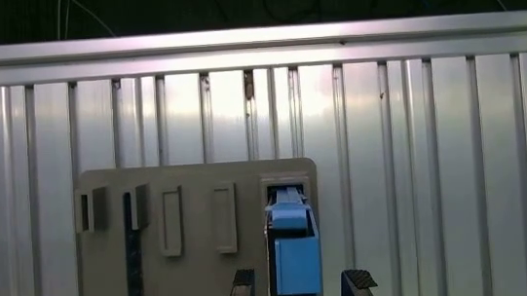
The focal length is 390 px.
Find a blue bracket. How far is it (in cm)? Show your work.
Pixel: (292, 227)
Edges: (274, 244), (318, 238)
Size in pixels = sqrt((318 - 274)**2 + (244 - 238)**2) = 44 px
Actual size ~ 2.1 cm
Depth = focal length * actual size / size in pixels = 390 * 2.1 / 44 = 18.6 cm
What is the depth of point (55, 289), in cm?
34.2
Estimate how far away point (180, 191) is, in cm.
33.2
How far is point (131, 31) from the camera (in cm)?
119.4
